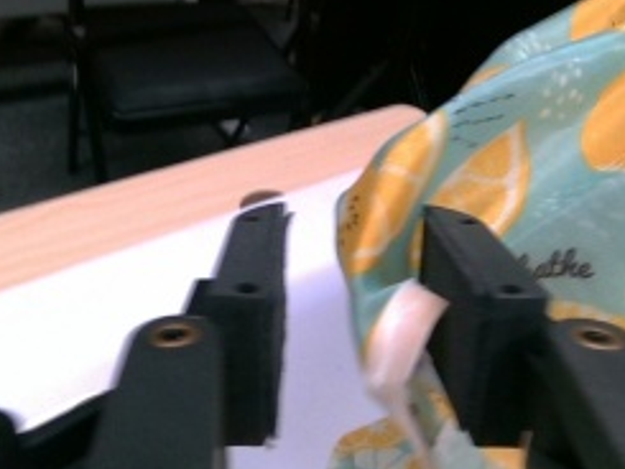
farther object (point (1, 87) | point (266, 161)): Point (1, 87).
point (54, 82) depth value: 1.7 meters.
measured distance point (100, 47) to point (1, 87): 0.8 meters.
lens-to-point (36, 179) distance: 1.4 meters.
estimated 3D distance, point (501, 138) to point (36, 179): 1.4 meters.
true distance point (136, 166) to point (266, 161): 1.0 meters.
